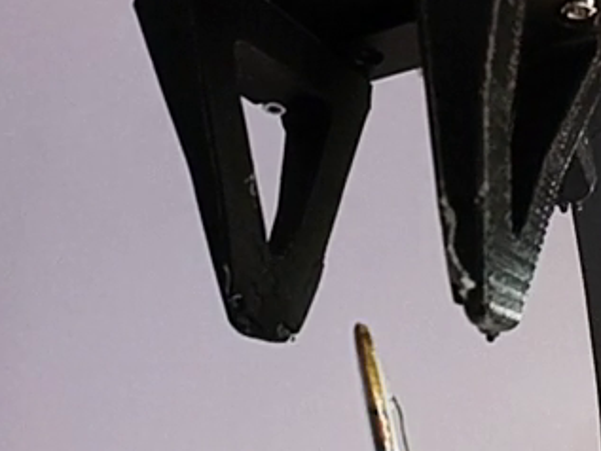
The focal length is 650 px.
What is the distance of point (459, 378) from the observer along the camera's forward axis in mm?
702

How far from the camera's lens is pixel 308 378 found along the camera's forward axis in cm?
63.9

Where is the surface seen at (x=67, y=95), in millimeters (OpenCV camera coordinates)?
(-245, -130, 636)

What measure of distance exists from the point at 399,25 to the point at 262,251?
0.06 meters

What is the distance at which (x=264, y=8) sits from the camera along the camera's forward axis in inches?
5.35

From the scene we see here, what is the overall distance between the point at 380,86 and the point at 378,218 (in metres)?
0.18

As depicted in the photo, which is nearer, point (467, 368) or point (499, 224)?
point (499, 224)

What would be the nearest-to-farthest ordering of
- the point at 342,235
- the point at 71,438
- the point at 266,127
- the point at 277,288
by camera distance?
the point at 277,288, the point at 71,438, the point at 342,235, the point at 266,127

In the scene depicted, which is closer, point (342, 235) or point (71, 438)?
point (71, 438)

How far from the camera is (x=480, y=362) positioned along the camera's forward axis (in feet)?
2.36

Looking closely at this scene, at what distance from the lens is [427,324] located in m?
0.71

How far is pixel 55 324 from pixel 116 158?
179 millimetres

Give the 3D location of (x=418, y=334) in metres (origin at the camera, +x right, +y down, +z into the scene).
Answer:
(0.128, 0.121, 0.700)

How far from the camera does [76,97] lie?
640mm

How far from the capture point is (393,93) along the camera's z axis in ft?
2.63

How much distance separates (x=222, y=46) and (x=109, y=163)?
1.767ft

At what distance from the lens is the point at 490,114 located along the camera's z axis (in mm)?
87

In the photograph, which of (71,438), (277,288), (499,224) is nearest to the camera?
(499,224)

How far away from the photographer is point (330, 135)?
15.0 centimetres

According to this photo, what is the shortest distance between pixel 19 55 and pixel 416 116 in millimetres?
481

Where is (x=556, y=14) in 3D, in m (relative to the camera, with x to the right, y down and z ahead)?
(0.049, -0.041, 0.113)

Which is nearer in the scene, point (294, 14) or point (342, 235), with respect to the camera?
point (294, 14)

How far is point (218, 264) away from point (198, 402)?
0.50m
